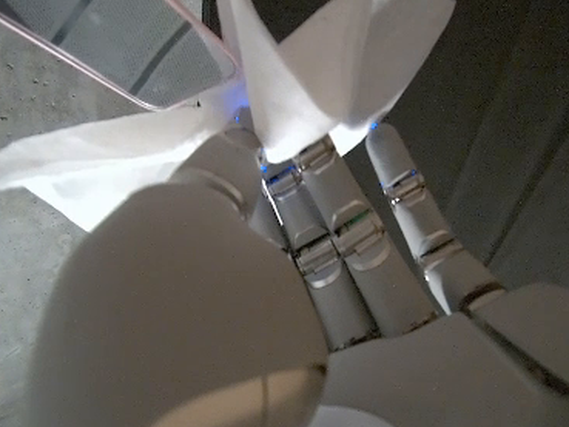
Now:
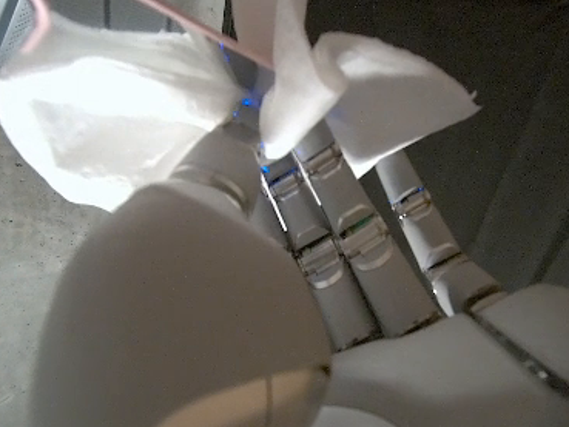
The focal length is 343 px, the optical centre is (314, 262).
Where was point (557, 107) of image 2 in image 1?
[537, 47]
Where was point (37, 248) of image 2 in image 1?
[31, 205]
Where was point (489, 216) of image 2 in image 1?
[469, 161]
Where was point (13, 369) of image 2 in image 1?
[18, 322]
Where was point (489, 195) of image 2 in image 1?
[470, 139]
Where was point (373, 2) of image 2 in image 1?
out of view
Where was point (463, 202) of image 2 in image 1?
[445, 148]
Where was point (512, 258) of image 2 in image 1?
[490, 201]
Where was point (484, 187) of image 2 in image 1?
[466, 131]
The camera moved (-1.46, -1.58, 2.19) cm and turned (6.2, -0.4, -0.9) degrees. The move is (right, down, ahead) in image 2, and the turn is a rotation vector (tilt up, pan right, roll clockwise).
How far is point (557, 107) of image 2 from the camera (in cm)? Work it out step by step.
Match in image 1: (537, 47)
Lens distortion: small, but non-square pixels can throw off triangulation
Depth ≈ 37.9 cm
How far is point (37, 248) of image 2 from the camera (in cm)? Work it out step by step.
Match in image 1: (31, 205)
Lens distortion: small
Without the rotation = (31, 205) rotated by (-6.2, 0.4, 0.9) degrees = (39, 239)
Disparity in y = 239 − 248 = -9 px, too small to triangulate
Depth ≈ 77.7 cm
